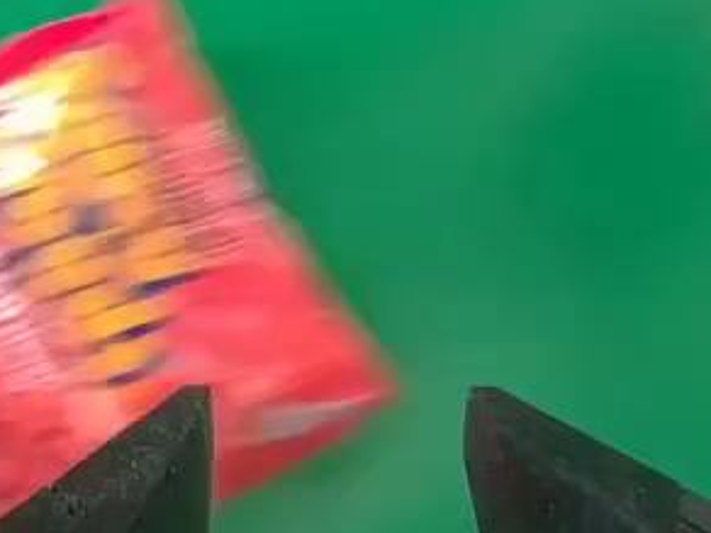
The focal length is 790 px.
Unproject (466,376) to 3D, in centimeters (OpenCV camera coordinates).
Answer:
(3.4, 3.4, 25.1)

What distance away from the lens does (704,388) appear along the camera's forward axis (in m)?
0.27

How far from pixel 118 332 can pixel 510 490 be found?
116 millimetres

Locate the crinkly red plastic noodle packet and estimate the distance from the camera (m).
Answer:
[32,264], 0.178 m

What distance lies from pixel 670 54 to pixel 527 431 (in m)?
0.23

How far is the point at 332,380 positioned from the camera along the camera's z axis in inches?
7.74

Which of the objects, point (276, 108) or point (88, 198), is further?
point (276, 108)

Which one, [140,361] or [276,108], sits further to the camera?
[276,108]

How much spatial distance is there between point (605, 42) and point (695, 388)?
11.8 cm

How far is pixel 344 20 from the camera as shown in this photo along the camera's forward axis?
0.835ft

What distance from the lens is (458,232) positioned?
0.26 meters

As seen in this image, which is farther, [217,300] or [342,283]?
[342,283]

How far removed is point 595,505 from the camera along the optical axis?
0.07 metres

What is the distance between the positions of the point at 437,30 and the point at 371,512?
0.506 feet

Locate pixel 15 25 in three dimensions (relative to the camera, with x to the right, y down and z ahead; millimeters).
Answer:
(-103, -73, 229)

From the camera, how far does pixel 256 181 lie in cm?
24.2

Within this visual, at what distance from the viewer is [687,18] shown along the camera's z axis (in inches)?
11.18

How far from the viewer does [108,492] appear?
0.07m
